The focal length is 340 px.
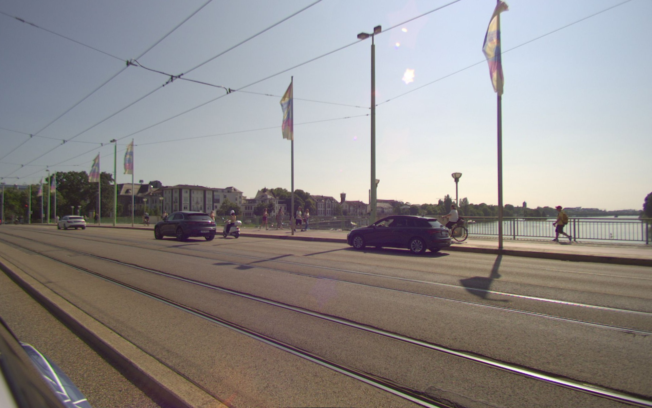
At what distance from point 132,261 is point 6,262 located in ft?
11.5

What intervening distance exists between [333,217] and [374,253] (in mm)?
12267

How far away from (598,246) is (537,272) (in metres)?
7.30

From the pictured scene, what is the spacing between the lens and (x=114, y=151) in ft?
142

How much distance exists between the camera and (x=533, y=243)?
14.4 metres

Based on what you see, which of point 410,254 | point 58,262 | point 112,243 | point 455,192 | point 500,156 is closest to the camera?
point 58,262

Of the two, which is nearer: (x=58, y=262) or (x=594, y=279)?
(x=594, y=279)

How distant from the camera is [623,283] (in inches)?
280

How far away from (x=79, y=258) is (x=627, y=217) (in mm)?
21010

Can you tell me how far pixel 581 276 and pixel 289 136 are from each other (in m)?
16.6

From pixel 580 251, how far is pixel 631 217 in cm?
475

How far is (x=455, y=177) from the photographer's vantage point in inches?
752

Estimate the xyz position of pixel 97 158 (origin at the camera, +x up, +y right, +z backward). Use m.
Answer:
(6.01, -30.95, -47.05)

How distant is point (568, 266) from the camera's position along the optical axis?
9539mm

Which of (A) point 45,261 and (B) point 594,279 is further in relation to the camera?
(A) point 45,261

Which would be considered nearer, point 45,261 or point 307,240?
point 45,261

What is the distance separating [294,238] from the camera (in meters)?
20.3

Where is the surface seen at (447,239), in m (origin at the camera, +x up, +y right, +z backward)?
(-1.21, 4.32, -11.60)

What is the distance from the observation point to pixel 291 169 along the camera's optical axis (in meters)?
21.5

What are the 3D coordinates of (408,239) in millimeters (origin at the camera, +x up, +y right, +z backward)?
(-1311, 3268, -12653)

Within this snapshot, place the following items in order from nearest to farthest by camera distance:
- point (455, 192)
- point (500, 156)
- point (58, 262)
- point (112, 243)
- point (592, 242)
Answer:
point (58, 262), point (500, 156), point (592, 242), point (112, 243), point (455, 192)

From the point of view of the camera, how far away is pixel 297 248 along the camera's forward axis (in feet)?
47.8

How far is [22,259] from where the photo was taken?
10.3 meters
